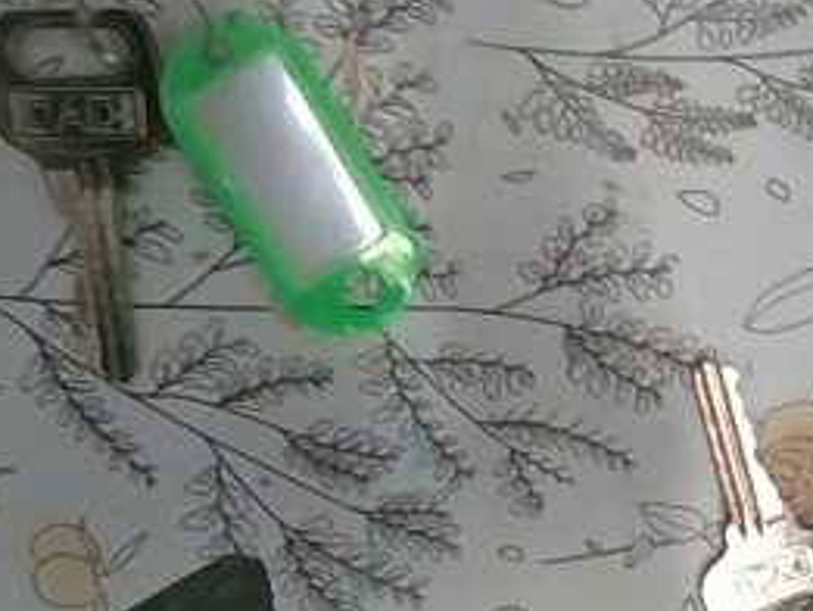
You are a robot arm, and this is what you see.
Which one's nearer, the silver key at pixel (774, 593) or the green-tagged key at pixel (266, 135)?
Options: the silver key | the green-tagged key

the green-tagged key

